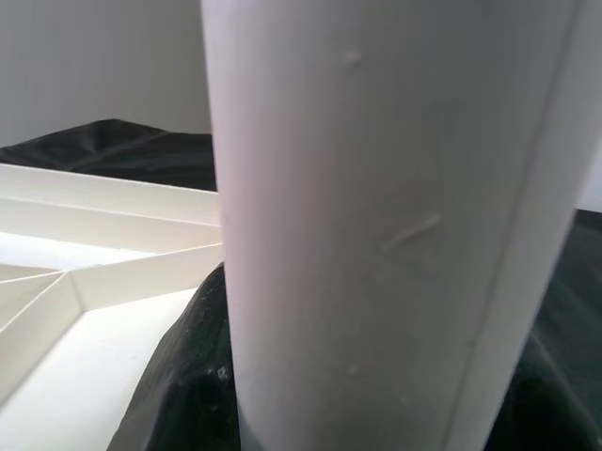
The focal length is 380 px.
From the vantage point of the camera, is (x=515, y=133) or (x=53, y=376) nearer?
(x=515, y=133)

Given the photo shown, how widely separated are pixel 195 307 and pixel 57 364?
0.141m

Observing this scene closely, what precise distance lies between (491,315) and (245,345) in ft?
0.123

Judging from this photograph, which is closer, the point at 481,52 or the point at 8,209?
the point at 481,52

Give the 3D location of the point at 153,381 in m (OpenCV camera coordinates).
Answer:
(-0.023, 0.025, 0.058)

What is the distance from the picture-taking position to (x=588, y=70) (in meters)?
0.045

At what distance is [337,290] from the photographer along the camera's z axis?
0.053m

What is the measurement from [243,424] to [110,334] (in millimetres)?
148

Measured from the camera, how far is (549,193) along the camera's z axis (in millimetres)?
50

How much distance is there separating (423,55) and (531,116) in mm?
16

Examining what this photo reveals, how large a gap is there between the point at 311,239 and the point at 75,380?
0.165 meters

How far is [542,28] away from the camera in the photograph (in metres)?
0.041

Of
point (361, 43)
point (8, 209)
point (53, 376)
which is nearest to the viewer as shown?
point (361, 43)

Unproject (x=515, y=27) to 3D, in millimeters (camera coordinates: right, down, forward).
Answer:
(23, -20, 40)

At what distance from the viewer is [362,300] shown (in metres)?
0.053

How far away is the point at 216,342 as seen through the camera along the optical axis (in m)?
0.061

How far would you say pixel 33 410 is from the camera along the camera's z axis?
0.155m

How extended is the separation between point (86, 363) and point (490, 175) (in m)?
0.185

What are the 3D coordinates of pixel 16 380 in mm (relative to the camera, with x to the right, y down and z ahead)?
(-120, 68, 159)

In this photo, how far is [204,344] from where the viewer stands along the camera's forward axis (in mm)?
61

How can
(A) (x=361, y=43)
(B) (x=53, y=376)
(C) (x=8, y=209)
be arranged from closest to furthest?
(A) (x=361, y=43) → (B) (x=53, y=376) → (C) (x=8, y=209)

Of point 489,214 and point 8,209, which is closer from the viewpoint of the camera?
point 489,214

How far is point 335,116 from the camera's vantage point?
0.045 metres
